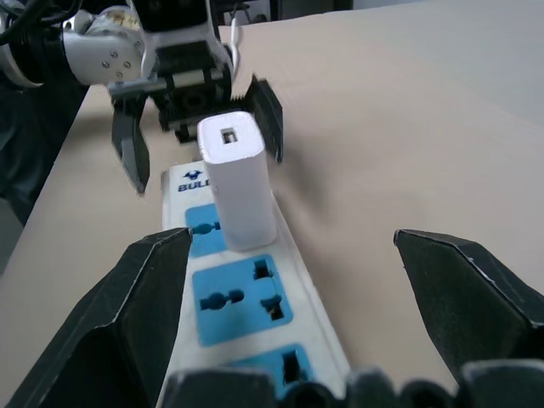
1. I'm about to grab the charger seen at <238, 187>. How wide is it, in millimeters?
About 23mm across.
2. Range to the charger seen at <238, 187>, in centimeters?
Looks like 13.2cm.
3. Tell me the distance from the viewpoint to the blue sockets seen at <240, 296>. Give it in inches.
It's 5.4in away.
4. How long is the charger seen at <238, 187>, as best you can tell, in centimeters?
That's around 6.1cm.
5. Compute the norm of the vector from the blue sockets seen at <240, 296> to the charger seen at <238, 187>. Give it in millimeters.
It comes to 44mm.
